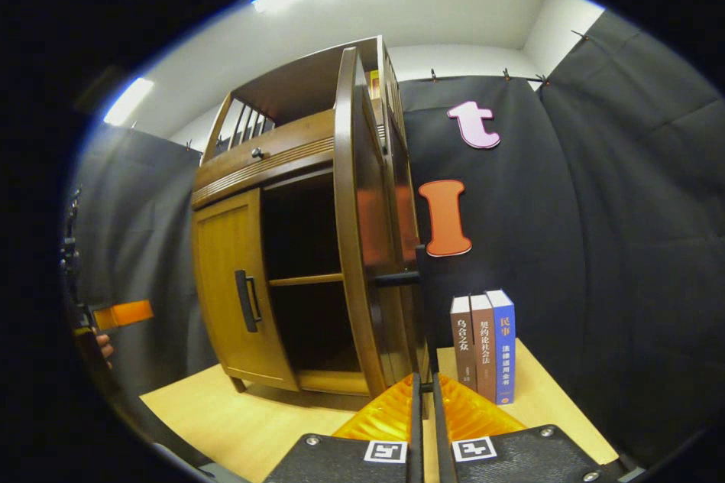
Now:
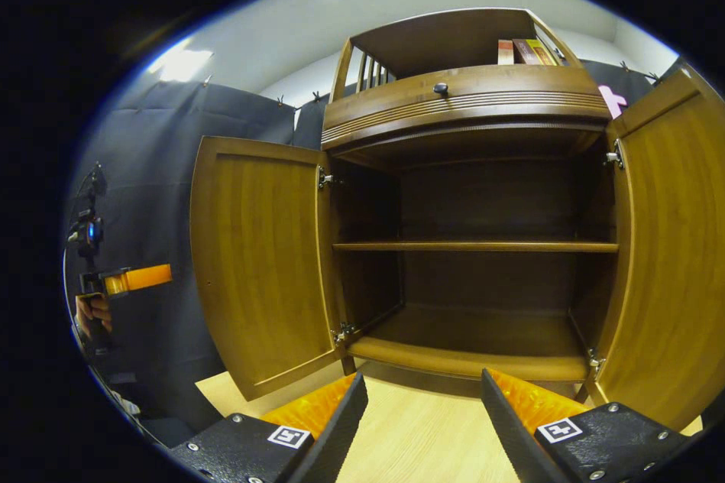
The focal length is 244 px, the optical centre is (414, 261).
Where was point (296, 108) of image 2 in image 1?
[201, 152]
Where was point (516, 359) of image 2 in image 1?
[353, 375]
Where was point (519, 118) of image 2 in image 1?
[304, 170]
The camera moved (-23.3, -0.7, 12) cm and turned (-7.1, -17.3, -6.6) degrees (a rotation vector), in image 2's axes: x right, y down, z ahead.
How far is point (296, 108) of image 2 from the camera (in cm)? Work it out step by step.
Same point in image 1: (201, 152)
Lens distortion: too large to triangulate
Estimated depth ≈ 119.0 cm
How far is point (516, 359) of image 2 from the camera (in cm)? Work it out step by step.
Same point in image 1: (353, 375)
Lens distortion: too large to triangulate
Estimated depth ≈ 45.8 cm
